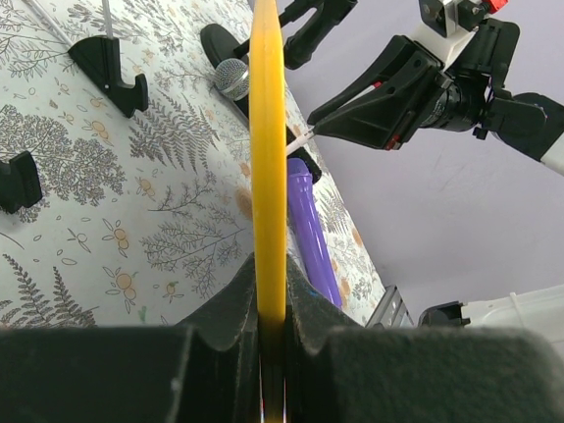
depth of pixel (x=0, y=215)
Answer: 0.218m
Tell me whether pixel (x=10, y=68) is closer to the camera than pixel (x=542, y=7).
Answer: yes
between pixel (x=196, y=208) and pixel (x=15, y=35) which is further from camera
Answer: pixel (x=196, y=208)
Which is farther out, pixel (x=144, y=241) or pixel (x=425, y=157)?
Answer: pixel (x=425, y=157)
So how far is pixel (x=542, y=7) from pixel (x=0, y=215)?
Answer: 0.829m
dist pixel (x=144, y=241) to pixel (x=196, y=208)?
Answer: 0.083m
